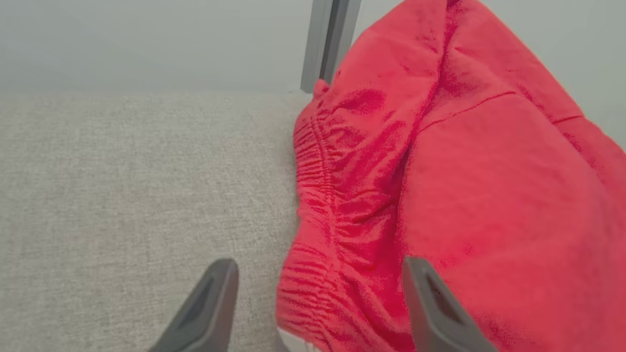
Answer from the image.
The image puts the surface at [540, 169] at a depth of 17 centimetres.
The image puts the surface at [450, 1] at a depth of 27 centimetres.
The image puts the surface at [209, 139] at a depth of 24 centimetres.
